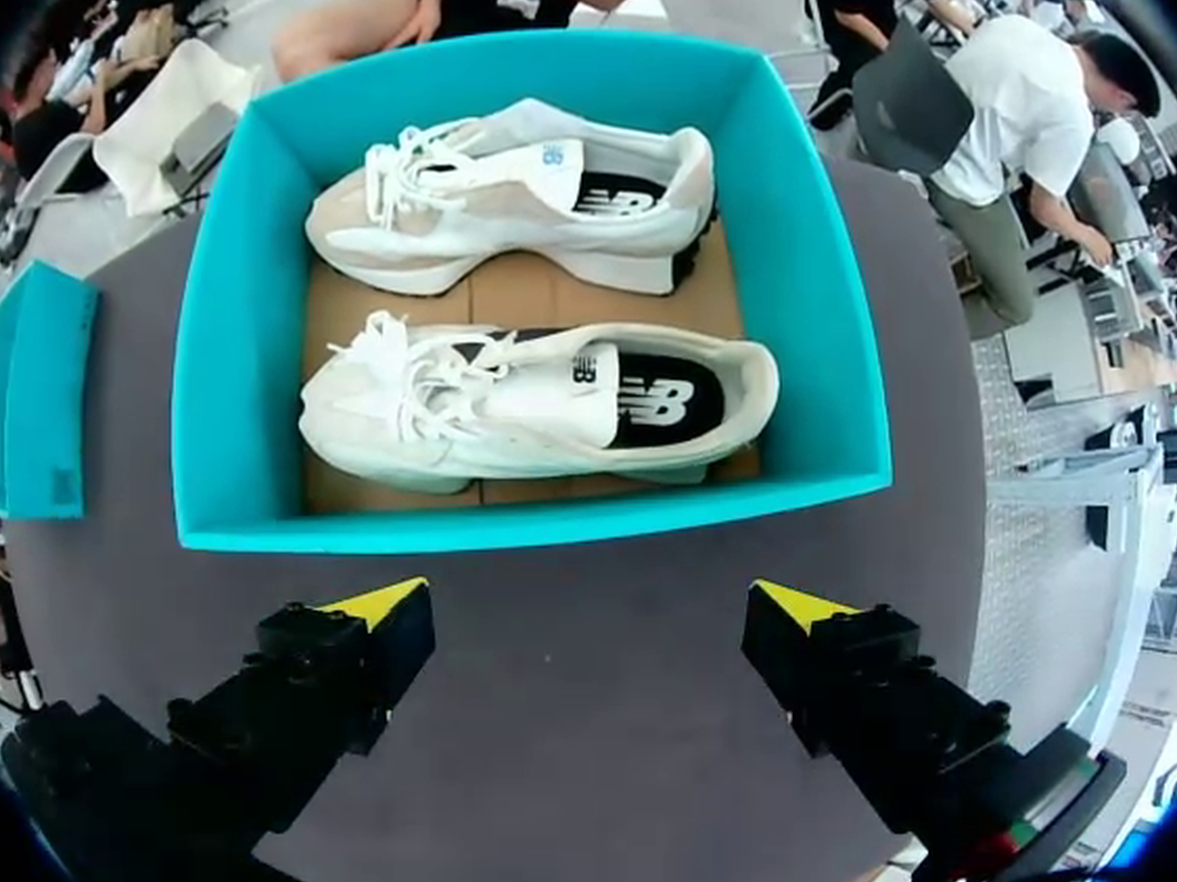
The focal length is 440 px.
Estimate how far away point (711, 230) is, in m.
0.332
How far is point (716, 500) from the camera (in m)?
0.190
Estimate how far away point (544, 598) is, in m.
0.299
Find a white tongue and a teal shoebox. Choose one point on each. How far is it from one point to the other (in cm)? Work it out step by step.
White tongue: at (557, 396), depth ≈ 20.6 cm
Teal shoebox: at (302, 134), depth ≈ 22.6 cm
Offset in the image plane ≈ 29.4 cm
Depth offset = 22.6 - 20.6 = 2.0 cm
Distance = √(offset in the image plane² + depth offset²) = √(29.4² + 2.0²) = 29.5 cm
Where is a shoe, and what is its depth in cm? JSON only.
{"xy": [613, 201], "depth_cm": 27.9}
